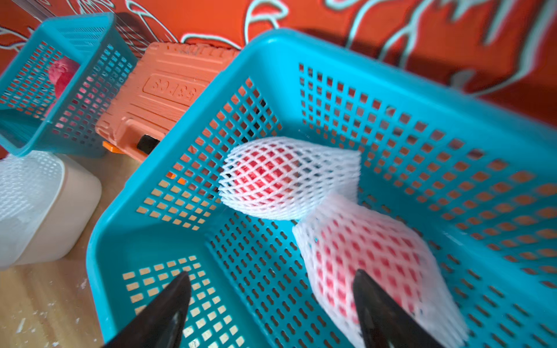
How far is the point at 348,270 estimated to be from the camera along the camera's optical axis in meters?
0.13

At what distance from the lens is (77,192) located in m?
0.32

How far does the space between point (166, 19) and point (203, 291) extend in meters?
0.38

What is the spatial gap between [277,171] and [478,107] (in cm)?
13.0

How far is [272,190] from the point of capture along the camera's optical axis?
17.0cm

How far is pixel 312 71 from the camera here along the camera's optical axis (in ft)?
0.58

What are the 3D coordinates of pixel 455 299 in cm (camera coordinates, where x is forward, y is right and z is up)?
(16.0, 15.1, -10.0)

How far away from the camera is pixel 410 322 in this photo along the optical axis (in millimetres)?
64

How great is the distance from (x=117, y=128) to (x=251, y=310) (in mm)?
325

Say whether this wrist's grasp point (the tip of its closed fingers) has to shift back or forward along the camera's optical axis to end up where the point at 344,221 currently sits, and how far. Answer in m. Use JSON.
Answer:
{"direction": "forward", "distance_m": 0.054}

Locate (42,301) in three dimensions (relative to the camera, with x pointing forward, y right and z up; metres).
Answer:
(0.329, -0.388, -0.209)

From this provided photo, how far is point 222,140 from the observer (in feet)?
0.69

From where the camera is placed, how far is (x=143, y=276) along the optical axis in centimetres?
17.7

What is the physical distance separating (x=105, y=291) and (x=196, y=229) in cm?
9.9

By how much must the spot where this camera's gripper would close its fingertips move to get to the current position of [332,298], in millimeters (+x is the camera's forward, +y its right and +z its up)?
(37, 40, -31)

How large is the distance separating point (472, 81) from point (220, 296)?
11.81 inches

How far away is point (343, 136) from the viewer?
0.661 feet

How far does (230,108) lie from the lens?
20.7 centimetres

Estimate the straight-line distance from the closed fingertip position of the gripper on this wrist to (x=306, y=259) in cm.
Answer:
6.7

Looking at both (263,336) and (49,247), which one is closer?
(263,336)

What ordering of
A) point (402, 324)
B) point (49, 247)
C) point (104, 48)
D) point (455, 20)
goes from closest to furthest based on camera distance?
point (402, 324), point (455, 20), point (49, 247), point (104, 48)

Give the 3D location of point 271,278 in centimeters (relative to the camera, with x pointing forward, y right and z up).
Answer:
(21.2, -0.1, -11.0)

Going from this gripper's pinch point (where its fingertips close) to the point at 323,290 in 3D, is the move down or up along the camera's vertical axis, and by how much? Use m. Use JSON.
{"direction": "down", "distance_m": 0.029}

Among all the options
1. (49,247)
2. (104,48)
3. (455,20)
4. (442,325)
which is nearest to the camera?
(442,325)

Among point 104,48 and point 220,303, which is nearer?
point 220,303

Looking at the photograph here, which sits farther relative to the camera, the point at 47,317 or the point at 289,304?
the point at 47,317
